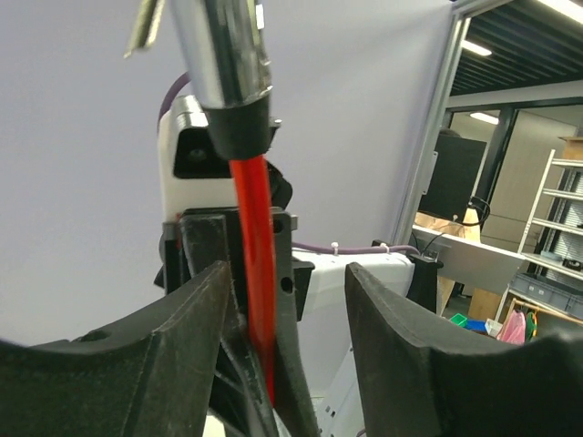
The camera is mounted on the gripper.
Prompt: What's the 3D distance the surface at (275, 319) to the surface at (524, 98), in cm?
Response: Close to 440.2 cm.

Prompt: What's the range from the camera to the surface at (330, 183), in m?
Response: I'd estimate 0.711 m.

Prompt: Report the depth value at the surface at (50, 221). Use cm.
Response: Around 59.6 cm.

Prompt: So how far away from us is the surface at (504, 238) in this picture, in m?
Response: The depth is 3.567 m.

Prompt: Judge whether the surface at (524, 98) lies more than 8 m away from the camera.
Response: no

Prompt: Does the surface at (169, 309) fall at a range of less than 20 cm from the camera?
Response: yes

